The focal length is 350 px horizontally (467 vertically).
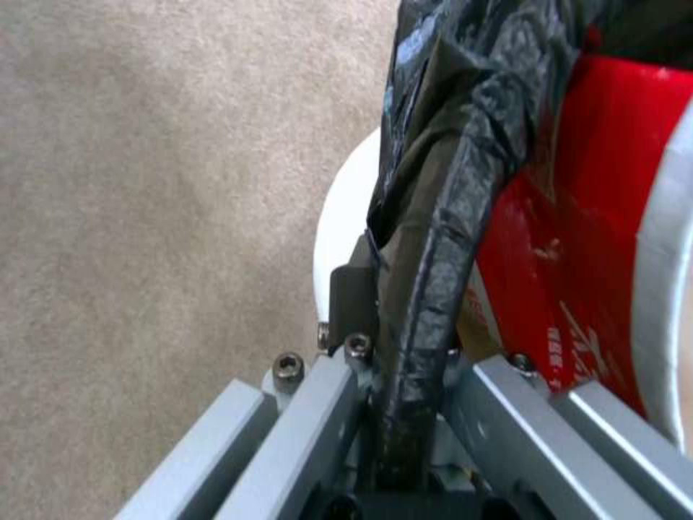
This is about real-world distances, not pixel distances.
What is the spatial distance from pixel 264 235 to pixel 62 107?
0.840 ft

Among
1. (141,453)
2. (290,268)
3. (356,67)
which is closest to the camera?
(141,453)

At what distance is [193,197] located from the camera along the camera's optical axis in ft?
1.450

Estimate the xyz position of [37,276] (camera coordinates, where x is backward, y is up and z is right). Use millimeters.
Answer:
(-365, -13, -322)

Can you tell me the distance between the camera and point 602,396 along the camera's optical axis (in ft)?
0.271

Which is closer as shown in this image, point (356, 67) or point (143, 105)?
point (143, 105)

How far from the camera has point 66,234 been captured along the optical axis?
15.05 inches

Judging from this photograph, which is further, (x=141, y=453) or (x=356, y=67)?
(x=356, y=67)

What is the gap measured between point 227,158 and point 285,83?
0.437 feet

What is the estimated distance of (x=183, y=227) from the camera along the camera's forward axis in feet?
1.411

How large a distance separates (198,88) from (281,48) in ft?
0.454

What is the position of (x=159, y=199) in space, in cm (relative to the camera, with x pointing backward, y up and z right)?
(-42.7, 5.5, -22.6)

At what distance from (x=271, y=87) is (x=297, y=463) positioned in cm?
51.4

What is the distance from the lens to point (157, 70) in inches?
18.16

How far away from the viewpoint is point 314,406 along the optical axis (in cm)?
7.8

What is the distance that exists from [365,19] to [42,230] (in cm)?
52.7

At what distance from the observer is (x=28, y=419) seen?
337mm

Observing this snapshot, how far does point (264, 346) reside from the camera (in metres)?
0.435

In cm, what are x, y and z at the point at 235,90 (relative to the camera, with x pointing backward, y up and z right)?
(-49.7, 18.0, -15.5)

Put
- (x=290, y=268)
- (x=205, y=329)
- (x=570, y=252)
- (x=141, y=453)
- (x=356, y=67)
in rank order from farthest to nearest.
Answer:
(x=356, y=67) > (x=290, y=268) > (x=205, y=329) > (x=141, y=453) > (x=570, y=252)

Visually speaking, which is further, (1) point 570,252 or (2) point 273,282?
(2) point 273,282

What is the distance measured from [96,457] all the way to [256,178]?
0.294 metres

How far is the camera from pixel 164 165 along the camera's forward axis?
0.437m
